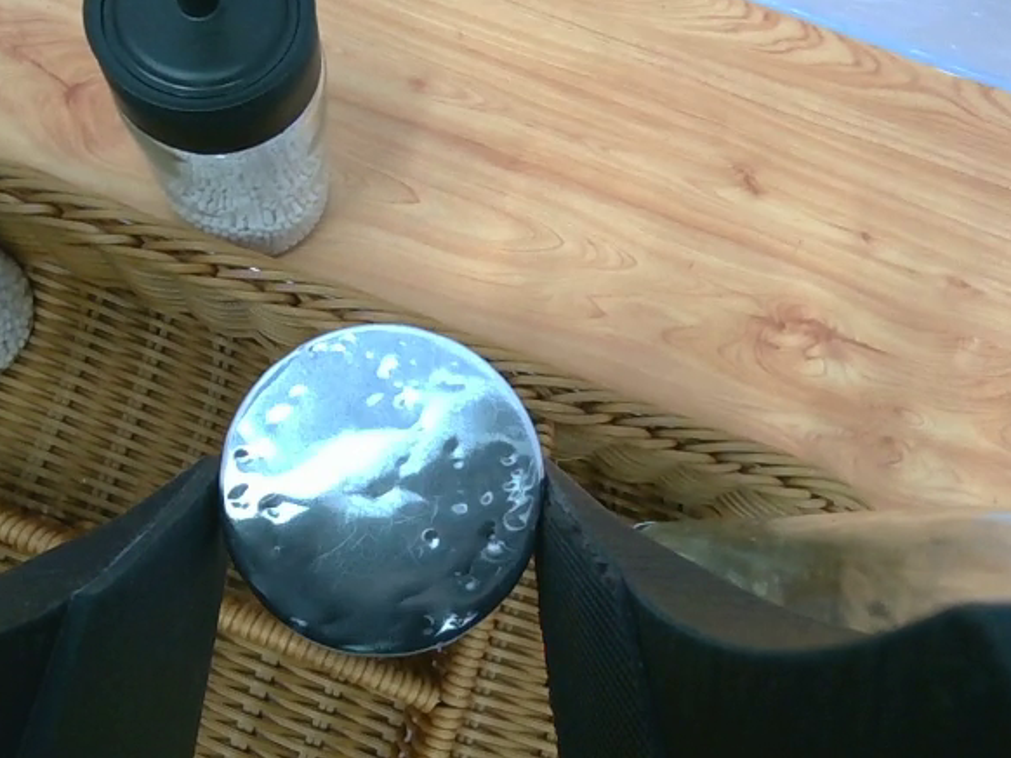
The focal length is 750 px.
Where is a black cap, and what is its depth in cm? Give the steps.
Pixel: (212, 77)
Opposite edges: (98, 60), (320, 60)
Size in the image = 320 - 98 = 222 px
Real size ~ 5.8 cm
Distance = focal length * real size / size in the image = 750 * 5.8 / 222 = 19.6 cm
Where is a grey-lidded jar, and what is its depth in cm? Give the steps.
Pixel: (202, 33)
Opposite edges: (122, 115), (321, 104)
Size in the image = sqrt((321 - 122)**2 + (115 - 104)**2) = 199 px
Real size ~ 5.6 cm
Distance = focal length * real size / size in the image = 750 * 5.6 / 199 = 21.1 cm
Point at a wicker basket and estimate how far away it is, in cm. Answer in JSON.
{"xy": [18, 459], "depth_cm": 26.9}
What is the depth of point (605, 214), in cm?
31.5
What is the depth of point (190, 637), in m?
0.119
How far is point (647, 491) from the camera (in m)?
0.270
